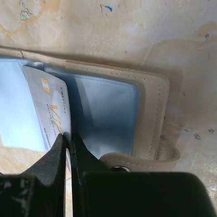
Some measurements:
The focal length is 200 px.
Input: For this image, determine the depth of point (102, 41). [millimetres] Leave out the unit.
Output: 104
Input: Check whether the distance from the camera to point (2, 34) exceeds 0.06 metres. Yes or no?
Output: yes
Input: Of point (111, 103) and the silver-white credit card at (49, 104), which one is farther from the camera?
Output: silver-white credit card at (49, 104)
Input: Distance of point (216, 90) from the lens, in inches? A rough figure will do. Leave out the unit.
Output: 4
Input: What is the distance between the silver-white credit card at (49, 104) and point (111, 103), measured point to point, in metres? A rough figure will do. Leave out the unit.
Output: 0.05
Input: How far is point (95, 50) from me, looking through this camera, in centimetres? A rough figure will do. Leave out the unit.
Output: 11
